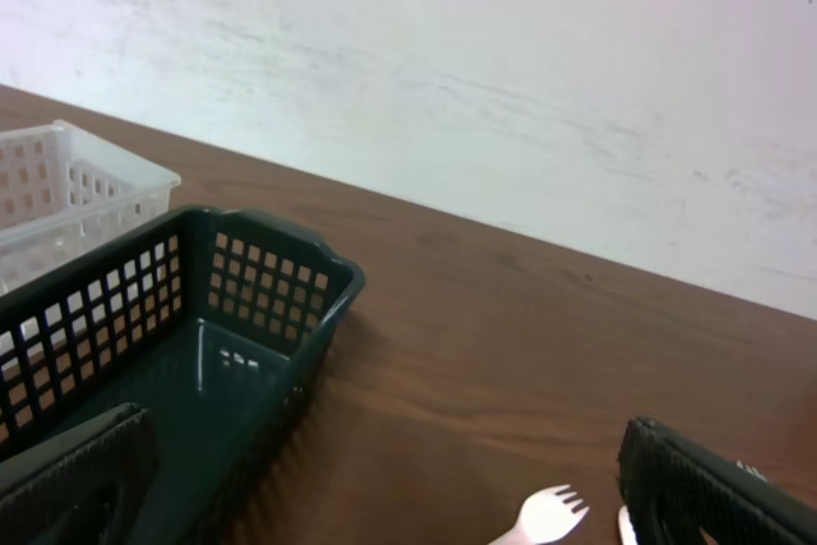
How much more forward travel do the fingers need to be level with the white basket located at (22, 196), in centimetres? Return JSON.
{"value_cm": 27.9}
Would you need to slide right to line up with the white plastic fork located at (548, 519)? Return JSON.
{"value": true}
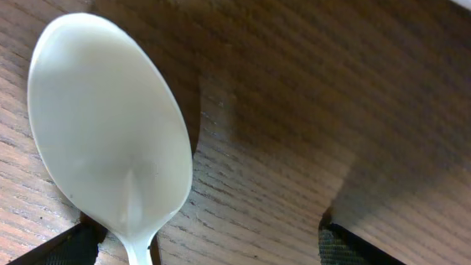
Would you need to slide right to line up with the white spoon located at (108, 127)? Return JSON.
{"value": false}
